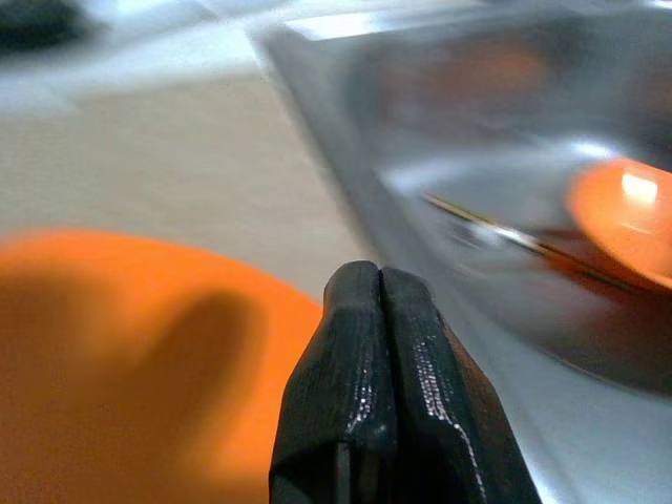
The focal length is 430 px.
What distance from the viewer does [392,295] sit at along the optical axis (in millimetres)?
81

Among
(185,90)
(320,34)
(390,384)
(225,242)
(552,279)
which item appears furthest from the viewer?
(552,279)

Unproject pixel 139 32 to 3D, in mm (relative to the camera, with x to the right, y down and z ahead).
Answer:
(-173, -192, 362)

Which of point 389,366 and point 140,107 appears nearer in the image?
point 389,366

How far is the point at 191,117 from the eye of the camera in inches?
11.43

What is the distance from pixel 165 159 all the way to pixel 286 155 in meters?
0.07

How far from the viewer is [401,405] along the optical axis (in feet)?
0.20

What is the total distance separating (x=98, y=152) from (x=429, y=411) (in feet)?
0.91

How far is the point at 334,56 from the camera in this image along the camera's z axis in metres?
0.35

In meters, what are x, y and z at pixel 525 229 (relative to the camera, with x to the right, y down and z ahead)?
(0.206, -0.028, 0.469)

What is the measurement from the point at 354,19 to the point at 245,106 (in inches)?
6.68

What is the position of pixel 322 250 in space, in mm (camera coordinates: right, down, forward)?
(-8, -2, 213)

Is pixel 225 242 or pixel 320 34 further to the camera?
pixel 320 34

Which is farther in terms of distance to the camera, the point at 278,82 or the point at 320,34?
the point at 320,34

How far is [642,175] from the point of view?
486 millimetres

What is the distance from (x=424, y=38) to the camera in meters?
0.39

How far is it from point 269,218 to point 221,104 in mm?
123

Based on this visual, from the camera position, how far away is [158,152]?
0.27m

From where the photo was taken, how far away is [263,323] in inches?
6.51

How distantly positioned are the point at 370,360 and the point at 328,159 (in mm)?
215

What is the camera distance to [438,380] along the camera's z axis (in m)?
0.06

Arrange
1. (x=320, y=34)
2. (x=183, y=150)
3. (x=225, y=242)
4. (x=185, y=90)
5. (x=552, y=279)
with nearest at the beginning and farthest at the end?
(x=225, y=242) → (x=183, y=150) → (x=185, y=90) → (x=320, y=34) → (x=552, y=279)

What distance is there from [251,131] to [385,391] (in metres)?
0.25
